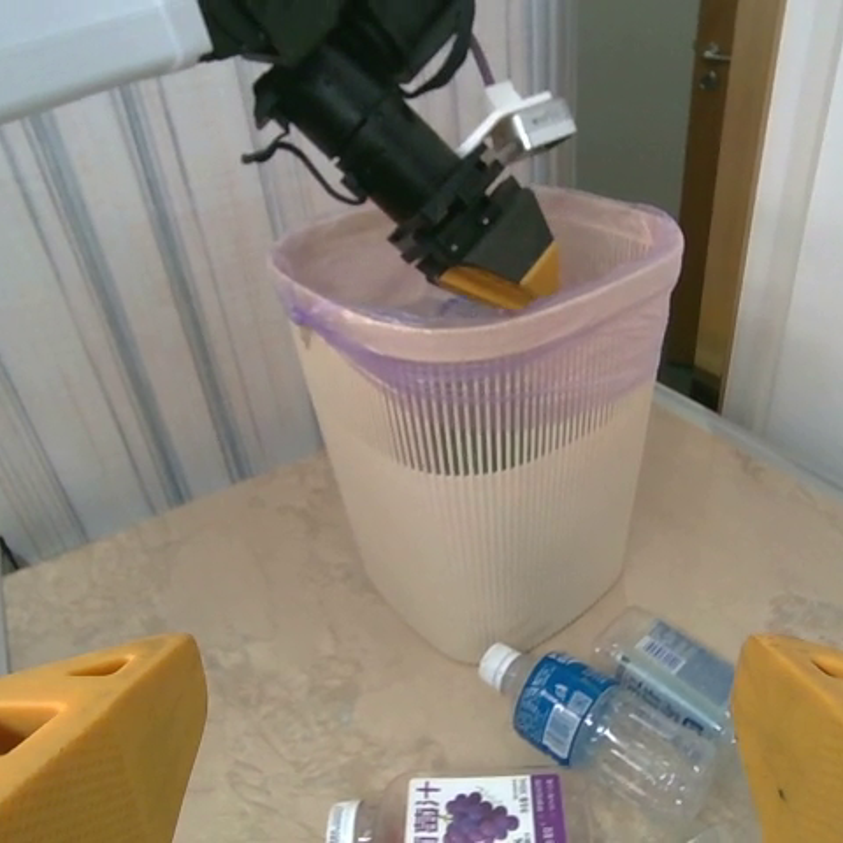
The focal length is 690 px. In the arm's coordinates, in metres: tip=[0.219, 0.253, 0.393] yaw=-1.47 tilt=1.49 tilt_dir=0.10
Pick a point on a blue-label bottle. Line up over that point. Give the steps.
Blue-label bottle: at (582, 701)
Going straight down, the gripper lands: below the image
Error right in the image ≈ 0.054 m
Error up in the image ≈ 0.219 m
Image right, in the arm's axes = (cos(yaw), sin(yaw)) = (cos(-1.47), sin(-1.47)) = (0.101, -0.995)
Image up, in the arm's axes = (-sin(yaw), cos(yaw)) = (0.995, 0.101)
Move = error right * image right + error up * image up = 0.054 * (0.101, -0.995) + 0.219 * (0.995, 0.101) = (0.223, -0.032) m
Goal = tip + move = (0.219, 0.253) + (0.223, -0.032) = (0.442, 0.221) m
Length of the move = sqrt(0.223^2 + (-0.032)^2) = 0.225 m
Lined up already (within 0.02 m)? 0.225 >= 0.02, so no
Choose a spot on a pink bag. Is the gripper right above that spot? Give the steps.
Pink bag: at (432, 343)
Going straight down, the gripper lands: below the image
Error right in the image ≈ -0.022 m
Error up in the image ≈ 0.266 m
Image right, in the arm's axes = (cos(yaw), sin(yaw)) = (cos(-1.47), sin(-1.47)) = (0.101, -0.995)
Image up, in the arm's axes = (-sin(yaw), cos(yaw)) = (0.995, 0.101)
Move = error right * image right + error up * image up = -0.022 * (0.101, -0.995) + 0.266 * (0.995, 0.101) = (0.262, 0.049) m
Goal = tip + move = (0.219, 0.253) + (0.262, 0.049) = (0.481, 0.302) m
Length of the move = sqrt(0.262^2 + 0.049^2) = 0.267 m
Lined up (within 0.02 m)? 0.267 >= 0.02, so no
